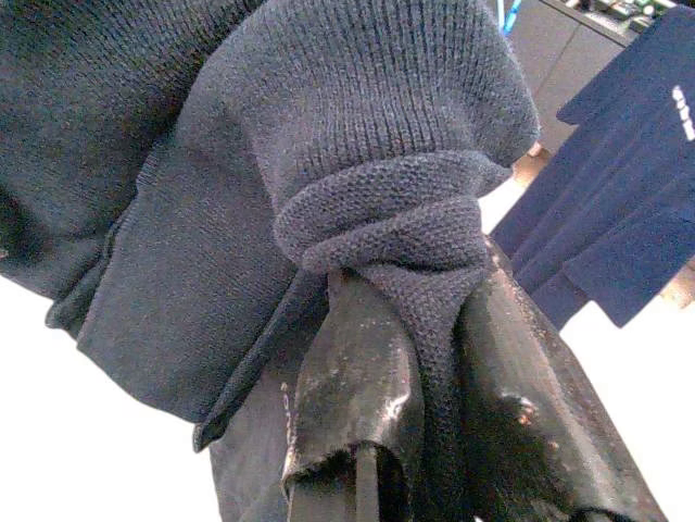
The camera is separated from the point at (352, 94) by 7 centimeters.
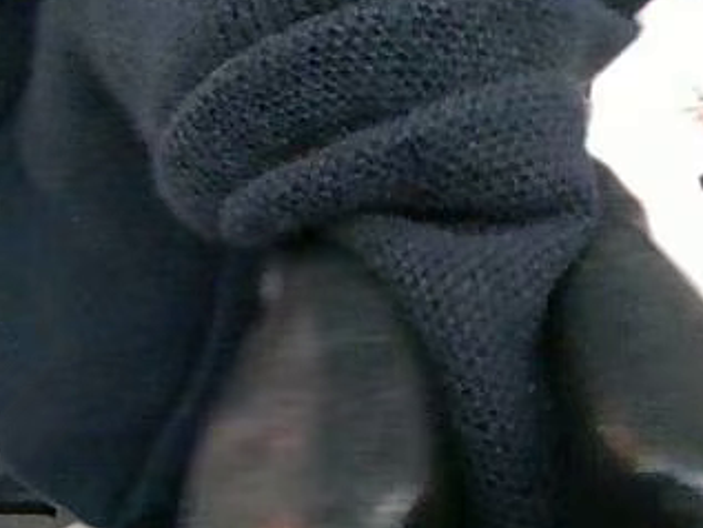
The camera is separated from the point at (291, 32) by 7 centimeters.
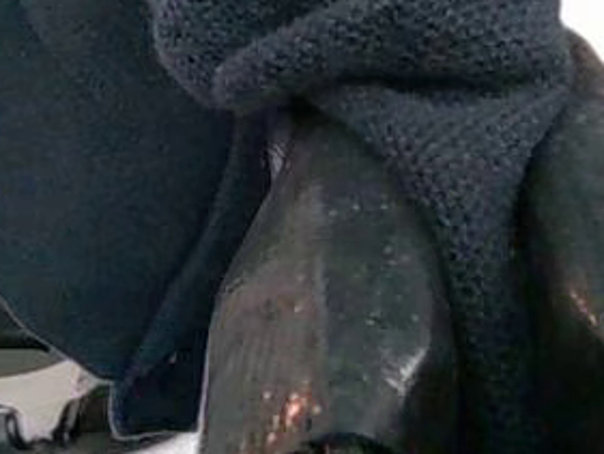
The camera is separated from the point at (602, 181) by 6 centimeters.
